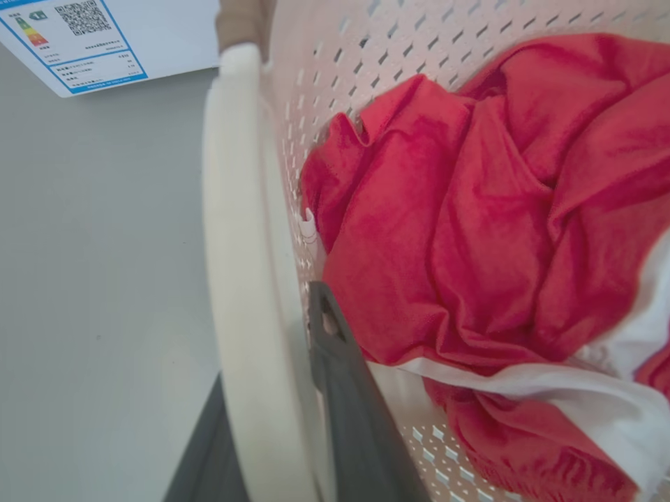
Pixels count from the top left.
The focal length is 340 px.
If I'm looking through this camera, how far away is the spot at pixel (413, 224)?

The spot at pixel (413, 224) sits 159 millimeters from the camera.

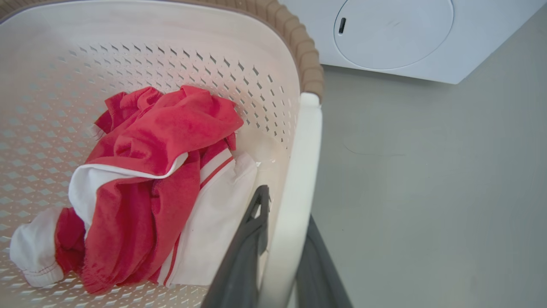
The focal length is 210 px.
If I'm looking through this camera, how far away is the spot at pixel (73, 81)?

The spot at pixel (73, 81) sits 195 millimeters from the camera.

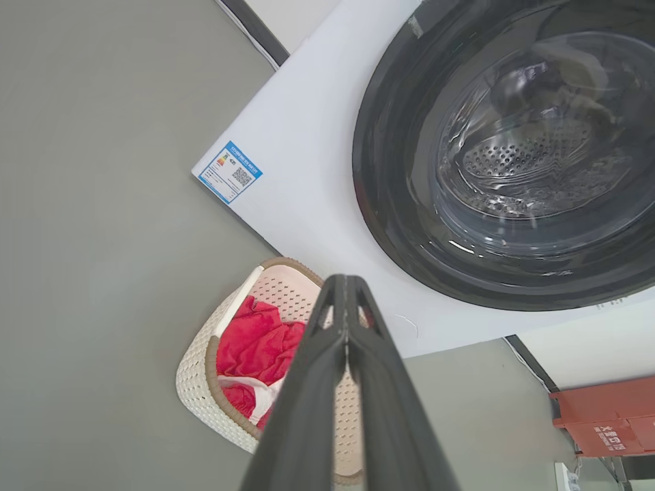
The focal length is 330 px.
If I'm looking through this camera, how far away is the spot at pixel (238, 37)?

The spot at pixel (238, 37) sits 994 millimeters from the camera.

